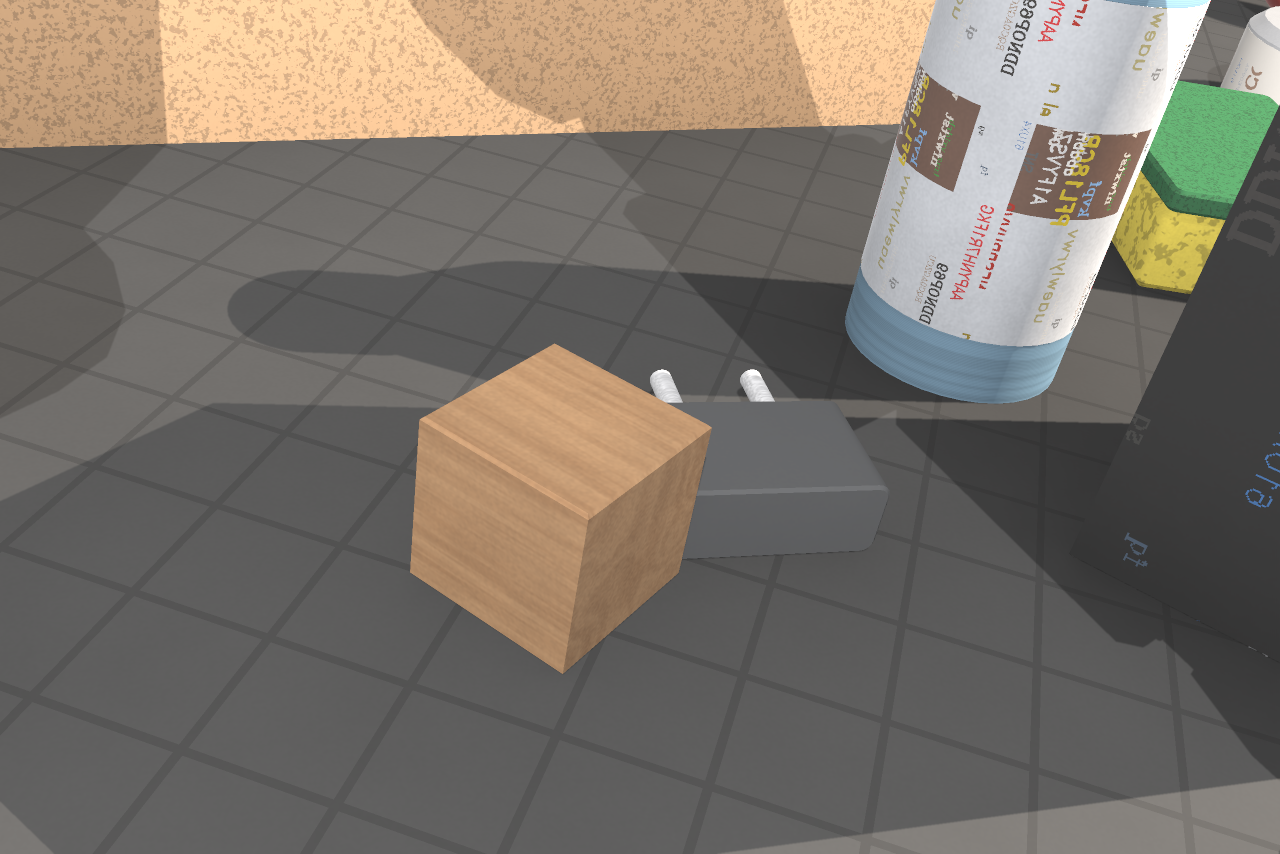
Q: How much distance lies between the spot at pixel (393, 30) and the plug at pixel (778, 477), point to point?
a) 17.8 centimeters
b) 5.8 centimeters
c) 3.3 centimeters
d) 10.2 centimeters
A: a
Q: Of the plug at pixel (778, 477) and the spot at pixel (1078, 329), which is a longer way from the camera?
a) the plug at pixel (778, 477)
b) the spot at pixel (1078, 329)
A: b
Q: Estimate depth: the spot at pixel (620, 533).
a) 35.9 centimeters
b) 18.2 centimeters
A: b
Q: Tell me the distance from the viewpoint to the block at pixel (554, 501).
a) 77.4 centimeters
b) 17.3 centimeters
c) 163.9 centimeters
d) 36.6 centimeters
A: b
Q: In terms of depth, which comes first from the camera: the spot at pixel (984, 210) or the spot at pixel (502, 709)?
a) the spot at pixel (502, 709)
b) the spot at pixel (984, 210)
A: a
